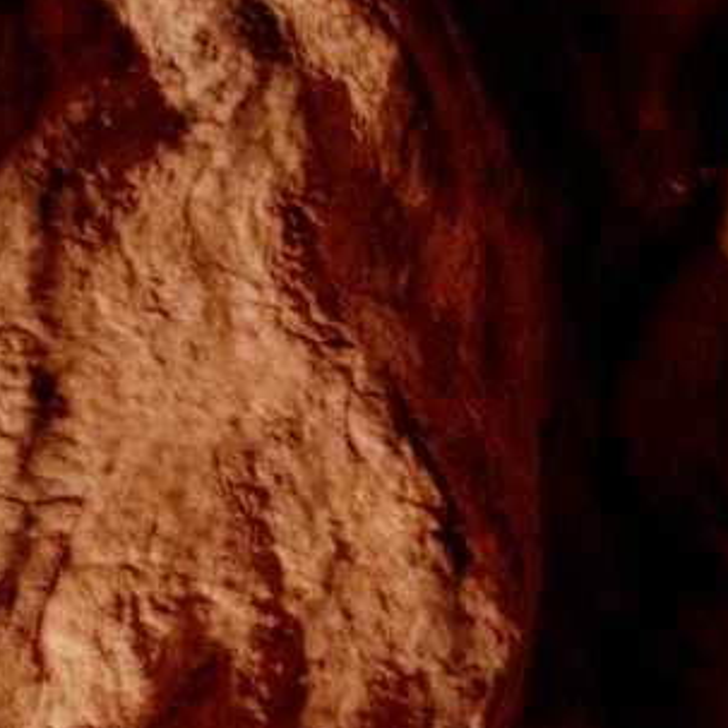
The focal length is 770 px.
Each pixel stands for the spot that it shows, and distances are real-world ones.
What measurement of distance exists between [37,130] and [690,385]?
3527 mm

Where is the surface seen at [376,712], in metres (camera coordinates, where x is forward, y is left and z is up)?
(2.06, -0.03, -0.93)

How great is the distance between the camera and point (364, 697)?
2.06m

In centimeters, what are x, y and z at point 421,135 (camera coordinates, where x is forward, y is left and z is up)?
(282, -20, 84)

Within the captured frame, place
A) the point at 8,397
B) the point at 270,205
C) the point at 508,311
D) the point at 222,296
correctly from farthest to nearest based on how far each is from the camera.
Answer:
the point at 508,311 → the point at 270,205 → the point at 222,296 → the point at 8,397

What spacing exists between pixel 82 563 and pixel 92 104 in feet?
4.40

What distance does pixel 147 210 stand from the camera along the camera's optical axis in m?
2.26

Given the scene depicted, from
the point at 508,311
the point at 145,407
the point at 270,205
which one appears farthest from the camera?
the point at 508,311

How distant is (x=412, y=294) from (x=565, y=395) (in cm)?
113

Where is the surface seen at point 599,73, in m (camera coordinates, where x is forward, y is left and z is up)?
(4.32, -1.29, 1.61)

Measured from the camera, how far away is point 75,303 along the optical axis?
2067 mm

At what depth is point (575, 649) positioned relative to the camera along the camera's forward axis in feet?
11.0

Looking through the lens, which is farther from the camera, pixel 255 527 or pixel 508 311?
pixel 508 311

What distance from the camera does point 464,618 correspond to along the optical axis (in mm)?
2202

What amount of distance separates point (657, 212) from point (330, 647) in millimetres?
3240

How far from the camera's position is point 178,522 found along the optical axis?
6.47ft

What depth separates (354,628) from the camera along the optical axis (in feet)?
6.80

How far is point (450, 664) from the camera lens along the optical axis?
2.16 metres

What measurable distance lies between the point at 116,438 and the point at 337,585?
71cm

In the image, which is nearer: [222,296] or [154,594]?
[154,594]

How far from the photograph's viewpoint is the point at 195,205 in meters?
2.33

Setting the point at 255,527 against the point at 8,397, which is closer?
the point at 8,397

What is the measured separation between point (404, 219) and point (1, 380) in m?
1.45
